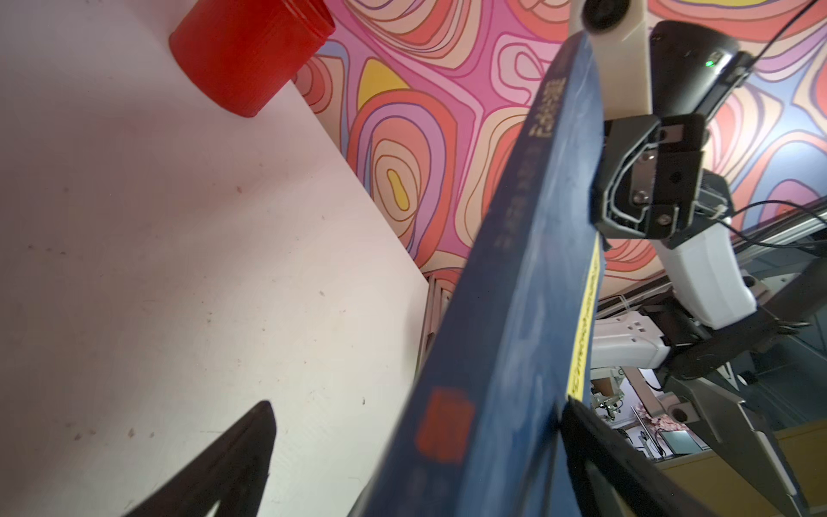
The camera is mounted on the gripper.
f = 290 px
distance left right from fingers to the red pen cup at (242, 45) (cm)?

For the red pen cup at (242, 45): 18.6 cm to the left.

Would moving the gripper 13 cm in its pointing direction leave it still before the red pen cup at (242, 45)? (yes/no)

yes

